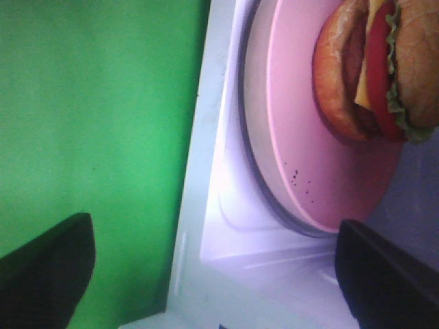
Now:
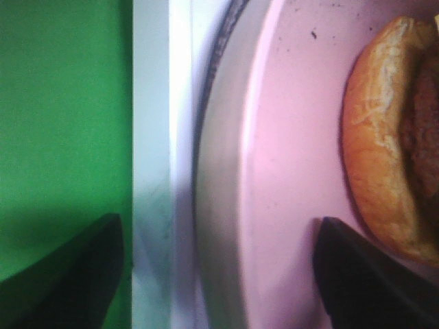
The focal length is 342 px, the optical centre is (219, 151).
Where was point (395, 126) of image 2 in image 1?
[341, 46]
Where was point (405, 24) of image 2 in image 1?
out of view
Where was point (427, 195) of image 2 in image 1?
[350, 82]
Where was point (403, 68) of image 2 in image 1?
[351, 18]
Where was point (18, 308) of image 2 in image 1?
on the gripper
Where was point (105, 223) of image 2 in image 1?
on the gripper
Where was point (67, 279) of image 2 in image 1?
on the gripper
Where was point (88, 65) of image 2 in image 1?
out of view
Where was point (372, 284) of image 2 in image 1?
on the gripper
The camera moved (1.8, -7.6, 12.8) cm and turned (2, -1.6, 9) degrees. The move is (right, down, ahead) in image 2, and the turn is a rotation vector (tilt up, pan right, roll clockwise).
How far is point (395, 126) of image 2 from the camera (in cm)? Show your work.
Same point in image 1: (341, 46)
Lens distortion: small
With the camera's turn undone = (341, 46) rotated by (-2, 1.6, -9) degrees = (333, 40)
Shift in y = 40 − 126 = -86 px
Pixels from centre = 40 − 151 = -111 px
Depth = (focal length × move down − pixels from centre × move ahead) ÷ shift = (342 × (-7.6) − (-111) × 12.8) ÷ (-86) = (-2599.2 − (-1420.8)) ÷ (-86) = -1178.4 ÷ (-86) = 13.7 cm
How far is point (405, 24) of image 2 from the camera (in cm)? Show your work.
Same point in image 1: out of view, so can't triangulate
Depth by eye ≈ 14.7 cm
